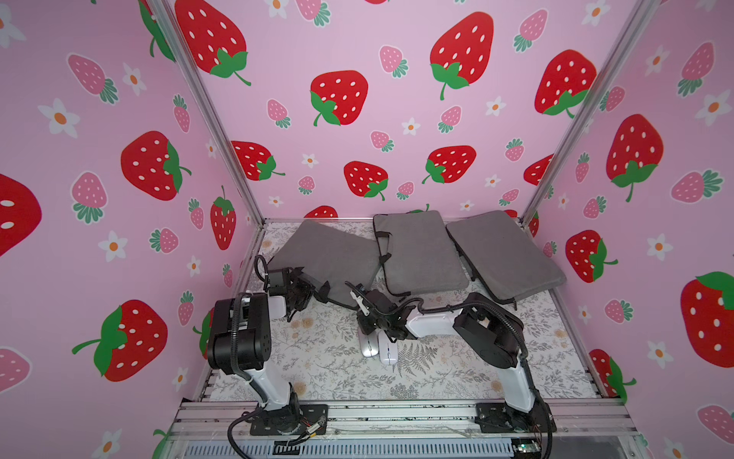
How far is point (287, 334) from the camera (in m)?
0.913
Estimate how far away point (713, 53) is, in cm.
56.3
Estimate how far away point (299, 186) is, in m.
1.143
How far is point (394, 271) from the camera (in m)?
1.012
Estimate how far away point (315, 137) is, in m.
0.966
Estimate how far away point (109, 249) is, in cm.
57.5
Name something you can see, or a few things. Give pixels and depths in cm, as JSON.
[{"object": "aluminium base rail", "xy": [193, 422], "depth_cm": 76.3}]
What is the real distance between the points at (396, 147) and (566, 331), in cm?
85.6
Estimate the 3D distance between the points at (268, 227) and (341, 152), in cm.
47.4
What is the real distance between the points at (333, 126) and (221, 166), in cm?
43.2
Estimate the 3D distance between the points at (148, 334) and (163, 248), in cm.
21.3
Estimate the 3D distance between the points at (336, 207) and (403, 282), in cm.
45.9
